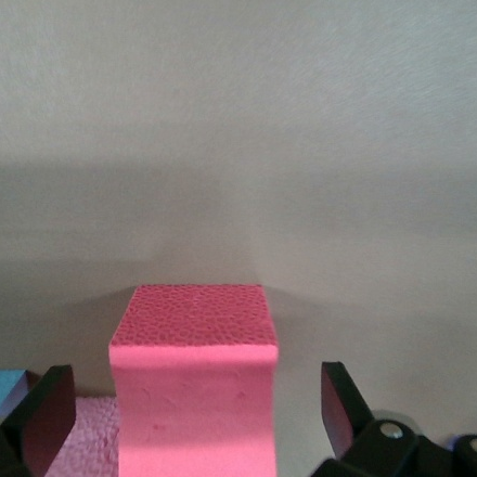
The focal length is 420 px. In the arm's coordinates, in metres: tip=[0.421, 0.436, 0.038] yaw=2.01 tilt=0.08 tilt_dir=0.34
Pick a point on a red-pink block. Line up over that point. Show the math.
Red-pink block: pixel (193, 347)
Spot straight below the gripper: (198, 371)
Offset right in the picture: about -0.001 m
Offset up in the picture: about 0.019 m
Picture right, in the arm's axes = (cos(yaw), sin(yaw)) = (cos(2.01), sin(2.01)) = (-0.425, 0.905)
Picture up, in the arm's axes = (-sin(yaw), cos(yaw)) = (-0.905, -0.425)
Move = offset right * picture right + offset up * picture up = -0.001 * (-0.425, 0.905) + 0.019 * (-0.905, -0.425) = (-0.017, -0.009) m
Target = tip + move = (0.421, 0.436) + (-0.017, -0.009) = (0.404, 0.427) m
Distance to move = sqrt((-0.017)^2 + (-0.009)^2) = 0.019 m
Lined up to begin with (within 0.02 m)? 0.019 < 0.02, so yes
